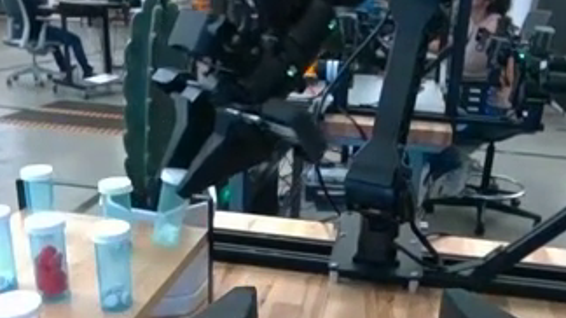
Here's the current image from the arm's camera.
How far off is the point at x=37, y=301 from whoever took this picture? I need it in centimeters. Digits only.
29.5

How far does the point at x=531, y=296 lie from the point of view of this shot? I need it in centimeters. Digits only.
71.4

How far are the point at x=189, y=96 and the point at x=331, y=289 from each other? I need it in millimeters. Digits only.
365

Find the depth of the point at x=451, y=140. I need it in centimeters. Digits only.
174.4

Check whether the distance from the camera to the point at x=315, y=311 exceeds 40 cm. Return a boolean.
true

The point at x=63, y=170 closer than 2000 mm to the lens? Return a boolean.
false

